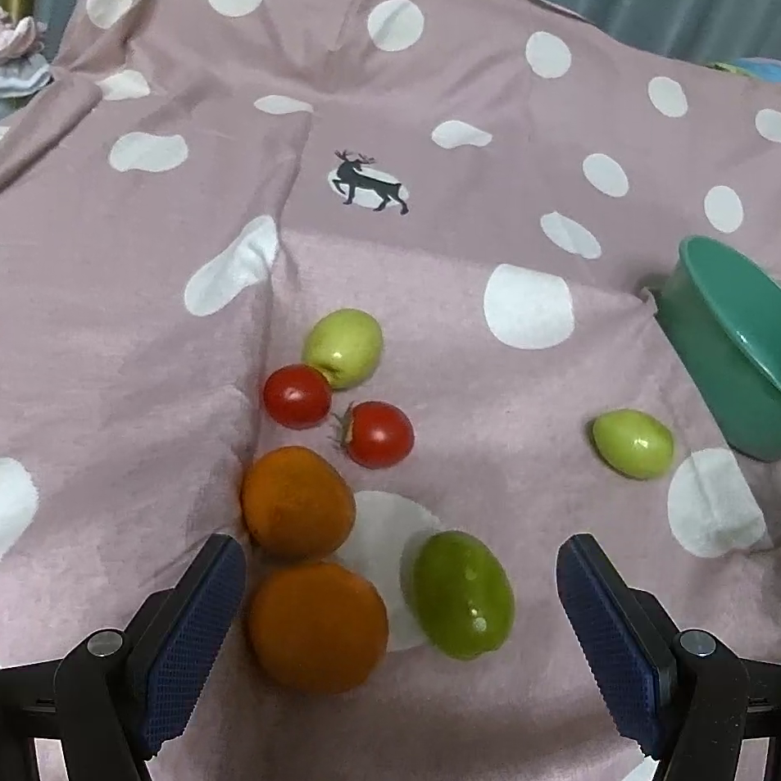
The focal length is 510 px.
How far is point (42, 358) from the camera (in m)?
0.204
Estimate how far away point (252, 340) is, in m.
0.217
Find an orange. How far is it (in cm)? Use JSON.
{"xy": [319, 624], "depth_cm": 13.8}
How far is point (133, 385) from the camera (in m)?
0.211
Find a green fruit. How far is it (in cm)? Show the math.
Location: (460, 591)
Opposite edges: (414, 612), (506, 576)
Span in the image = sqrt((506 - 414)**2 + (612 - 576)**2) = 99 px
Physical span ~ 3.6 cm
Depth = focal length * physical span / span in the image = 510 * 3.6 / 99 = 18.5 cm
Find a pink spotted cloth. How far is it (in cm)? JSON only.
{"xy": [0, 442], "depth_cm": 17.0}
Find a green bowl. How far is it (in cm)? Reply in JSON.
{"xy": [728, 343], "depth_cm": 27.9}
